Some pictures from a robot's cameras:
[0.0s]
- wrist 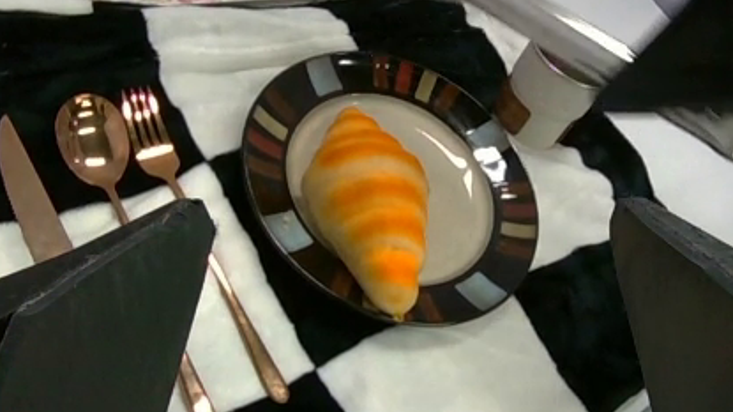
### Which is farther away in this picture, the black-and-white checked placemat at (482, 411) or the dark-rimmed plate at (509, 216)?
It's the dark-rimmed plate.

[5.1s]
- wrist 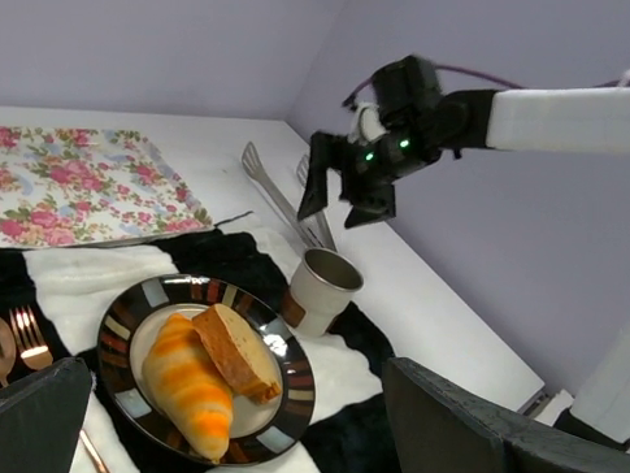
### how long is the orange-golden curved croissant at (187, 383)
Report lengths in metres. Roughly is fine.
I make the orange-golden curved croissant at (187, 383) about 0.12 meters.

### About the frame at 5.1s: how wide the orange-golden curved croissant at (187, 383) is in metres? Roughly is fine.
0.06 meters wide.

